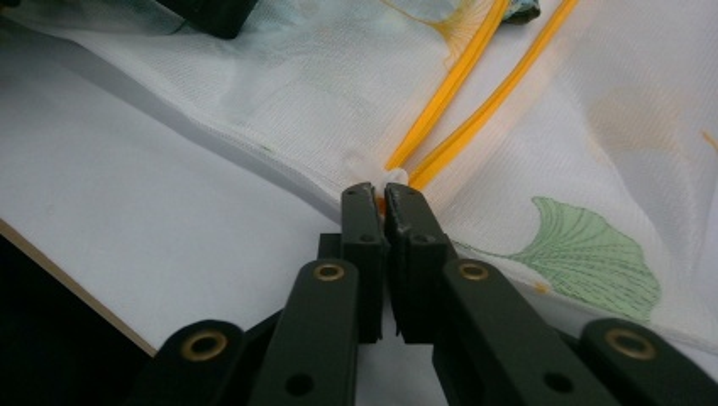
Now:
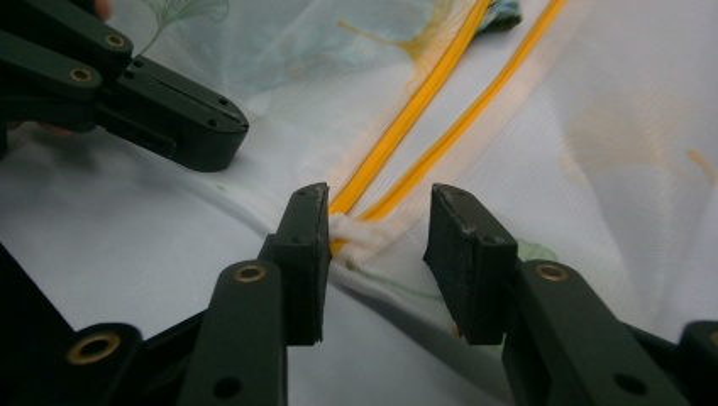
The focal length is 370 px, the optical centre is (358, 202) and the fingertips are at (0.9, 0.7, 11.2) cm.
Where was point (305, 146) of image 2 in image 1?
[348, 112]
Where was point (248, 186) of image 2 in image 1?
[293, 149]
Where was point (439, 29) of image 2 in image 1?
[466, 15]
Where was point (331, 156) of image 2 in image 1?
[378, 120]
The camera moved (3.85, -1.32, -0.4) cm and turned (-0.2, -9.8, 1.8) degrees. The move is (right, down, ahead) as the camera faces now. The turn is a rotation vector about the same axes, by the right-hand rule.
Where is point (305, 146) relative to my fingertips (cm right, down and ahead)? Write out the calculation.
Same point in image 1: (348, 112)
Lens distortion: small
Corrected for the turn = (348, 112) rotated by (0.2, 9.8, -1.8) degrees = (409, 109)
Shift in x = 409 - 305 = 104 px
Pixels from centre = 409 - 358 = 51 px
Depth = (focal length · move right - pixels from centre · move ahead) / shift = (370 · 3.85 - 51 · (-0.4)) / 104 = (1424.5 - (-20.4)) / 104 = 1444.9 / 104 = 13.9 cm
Right of the camera = (x - centre x) · depth / focal length = (305 - 358) · 13.9 / 370 = -2.0 cm
Down from the camera = (y - centre y) · depth / focal length = (146 - 202) · 13.9 / 370 = -2.1 cm
From the fingertips = (right, down, depth) - fingertips = (-2.0, -2.1, 13.9) - (0.9, 0.7, 11.2) = (-2.9, -2.8, 2.7) cm
Between the fingers? no
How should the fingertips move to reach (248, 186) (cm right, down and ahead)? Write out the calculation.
Same point in image 1: (293, 149)
Lens distortion: small
Corrected for the turn = (293, 149) rotated by (0.2, 9.8, -1.8) degrees = (355, 150)
Shift in x = 355 - 248 = 107 px
Pixels from centre = 355 - 358 = -3 px
Depth = (focal length · move right - pixels from centre · move ahead) / shift = (370 · 3.85 - (-3) · (-0.4)) / 107 = (1424.5 - 1.2) / 107 = 1423.3 / 107 = 13.3 cm
Right of the camera = (x - centre x) · depth / focal length = (248 - 358) · 13.3 / 370 = -4.0 cm
Down from the camera = (y - centre y) · depth / focal length = (186 - 202) · 13.3 / 370 = -0.6 cm
From the fingertips = (right, down, depth) - fingertips = (-4.0, -0.6, 13.3) - (0.9, 0.7, 11.2) = (-4.9, -1.3, 2.1) cm
Between the fingers? no
